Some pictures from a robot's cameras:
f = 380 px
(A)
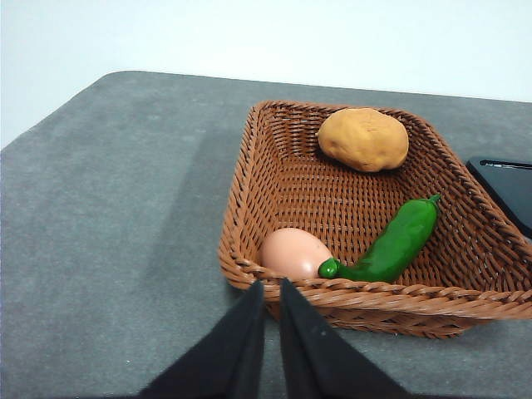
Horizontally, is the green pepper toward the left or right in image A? Right.
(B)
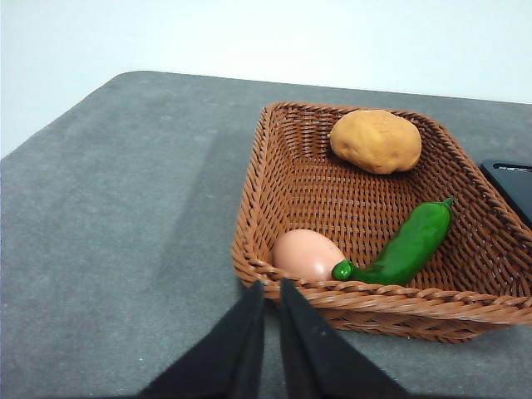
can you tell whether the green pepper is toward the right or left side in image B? Right.
